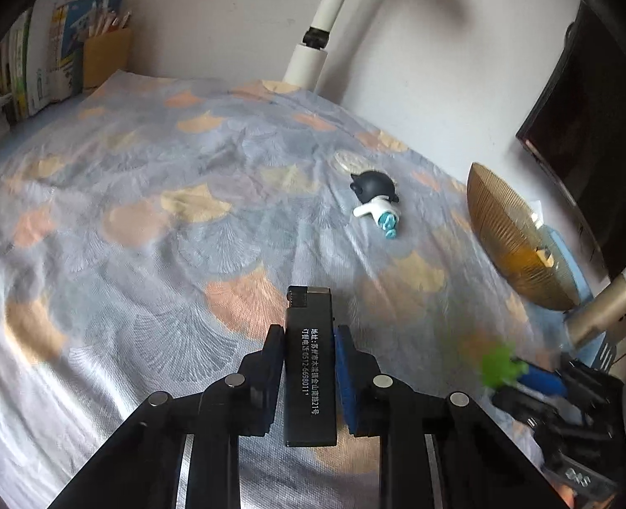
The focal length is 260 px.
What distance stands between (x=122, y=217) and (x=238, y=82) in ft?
0.878

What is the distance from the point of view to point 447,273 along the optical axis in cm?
22.3

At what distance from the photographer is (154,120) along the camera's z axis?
232mm

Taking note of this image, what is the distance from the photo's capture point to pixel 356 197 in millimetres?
249

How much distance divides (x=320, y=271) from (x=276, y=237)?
39mm

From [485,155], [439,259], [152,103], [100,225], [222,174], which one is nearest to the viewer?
[100,225]

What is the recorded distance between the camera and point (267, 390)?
7.2cm

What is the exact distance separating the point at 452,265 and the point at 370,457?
200 mm

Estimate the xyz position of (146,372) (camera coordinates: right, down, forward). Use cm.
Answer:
(-7.9, 5.5, 9.3)

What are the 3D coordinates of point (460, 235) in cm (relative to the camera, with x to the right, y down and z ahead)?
(18.9, -2.7, 28.9)

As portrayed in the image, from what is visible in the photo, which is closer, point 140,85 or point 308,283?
point 308,283

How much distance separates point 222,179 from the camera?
198mm

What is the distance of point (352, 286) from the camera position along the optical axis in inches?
6.74

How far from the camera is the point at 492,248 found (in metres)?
0.249

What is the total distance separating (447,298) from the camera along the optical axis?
200 millimetres

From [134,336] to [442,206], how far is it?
0.363 meters

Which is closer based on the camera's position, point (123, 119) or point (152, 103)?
point (123, 119)
